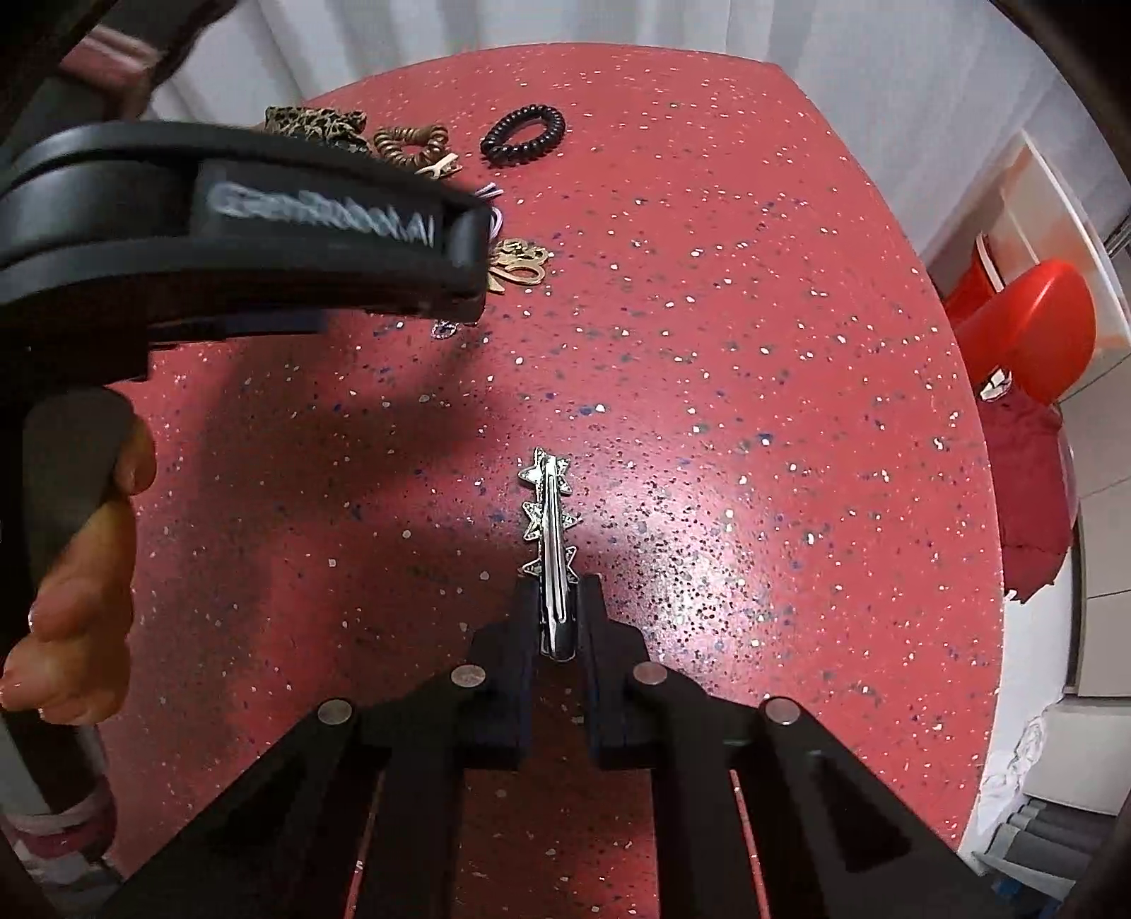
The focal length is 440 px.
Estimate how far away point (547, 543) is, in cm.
12.9
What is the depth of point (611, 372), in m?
0.147
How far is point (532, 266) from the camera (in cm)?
16.0
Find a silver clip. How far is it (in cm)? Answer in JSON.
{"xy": [548, 524], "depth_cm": 13.1}
